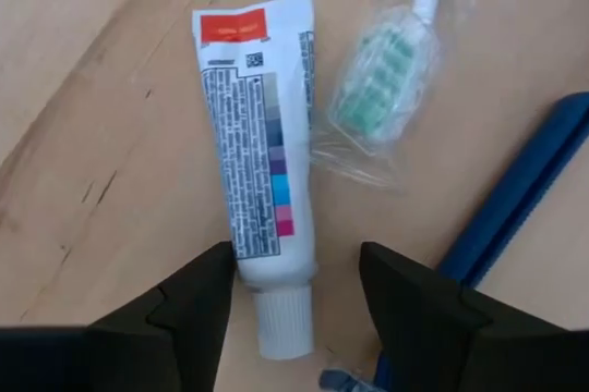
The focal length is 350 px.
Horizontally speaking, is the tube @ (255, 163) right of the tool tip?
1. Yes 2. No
2
